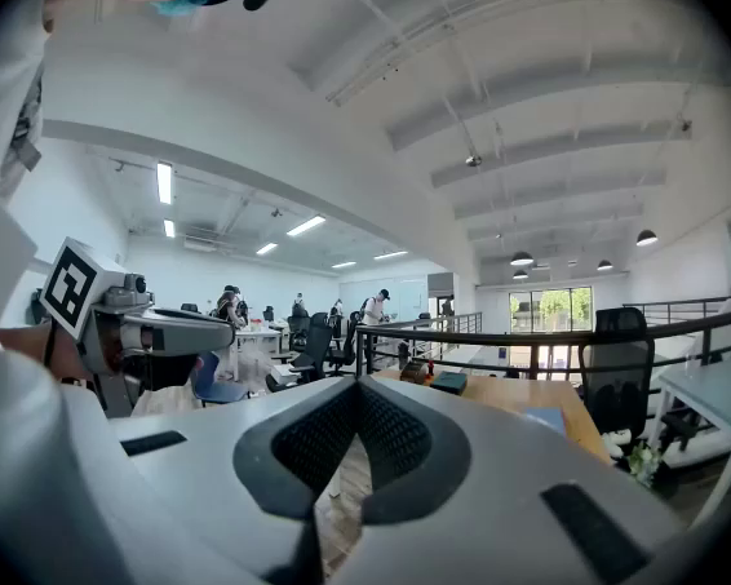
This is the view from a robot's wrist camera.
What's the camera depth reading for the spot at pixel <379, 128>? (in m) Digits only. 2.31
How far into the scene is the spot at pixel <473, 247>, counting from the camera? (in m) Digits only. 6.30
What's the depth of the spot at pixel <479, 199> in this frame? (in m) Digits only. 4.14
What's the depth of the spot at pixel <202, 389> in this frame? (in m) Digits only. 1.32
